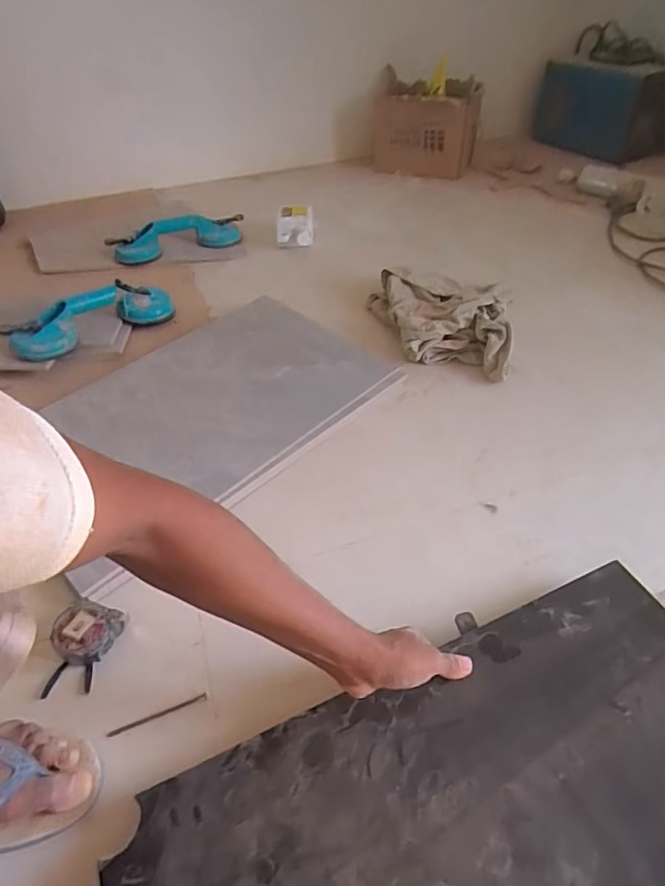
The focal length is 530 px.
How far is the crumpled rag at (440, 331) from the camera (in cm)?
102.6
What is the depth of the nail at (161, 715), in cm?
56.7
